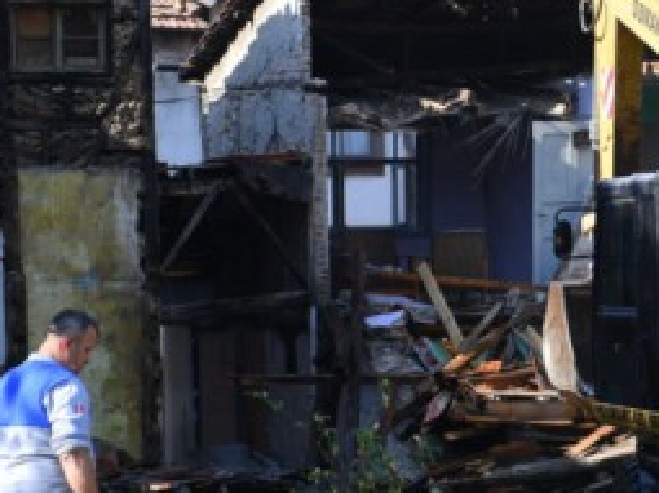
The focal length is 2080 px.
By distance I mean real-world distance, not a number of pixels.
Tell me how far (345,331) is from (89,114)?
11.6 feet

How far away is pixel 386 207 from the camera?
32.3 meters

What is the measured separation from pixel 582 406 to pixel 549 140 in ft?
47.7

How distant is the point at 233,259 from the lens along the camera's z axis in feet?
85.0

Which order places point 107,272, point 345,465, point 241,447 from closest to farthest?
1. point 345,465
2. point 107,272
3. point 241,447

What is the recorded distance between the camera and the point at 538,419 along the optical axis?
62.7ft

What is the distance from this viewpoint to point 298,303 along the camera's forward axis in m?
23.7

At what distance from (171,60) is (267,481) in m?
10.6

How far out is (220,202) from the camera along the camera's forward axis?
24.3 m

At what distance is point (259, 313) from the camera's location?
81.6 feet

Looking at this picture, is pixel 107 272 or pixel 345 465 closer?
pixel 345 465

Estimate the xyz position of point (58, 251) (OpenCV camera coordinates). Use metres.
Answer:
(-2.77, 0.05, 21.60)

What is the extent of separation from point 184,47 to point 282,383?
706 centimetres

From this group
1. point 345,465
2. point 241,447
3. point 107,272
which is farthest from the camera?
point 241,447

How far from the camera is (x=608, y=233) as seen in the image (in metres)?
14.8

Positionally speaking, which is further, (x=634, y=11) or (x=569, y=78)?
(x=569, y=78)

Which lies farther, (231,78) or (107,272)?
(231,78)

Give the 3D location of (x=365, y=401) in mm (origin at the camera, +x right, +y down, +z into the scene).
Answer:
(377, 1615, 21687)

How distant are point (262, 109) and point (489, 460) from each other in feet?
26.4

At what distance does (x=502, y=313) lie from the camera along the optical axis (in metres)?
22.4

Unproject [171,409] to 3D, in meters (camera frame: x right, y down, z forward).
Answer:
(-1.97, 2.04, 26.32)

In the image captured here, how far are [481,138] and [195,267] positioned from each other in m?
5.28

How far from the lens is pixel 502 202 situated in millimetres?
29691
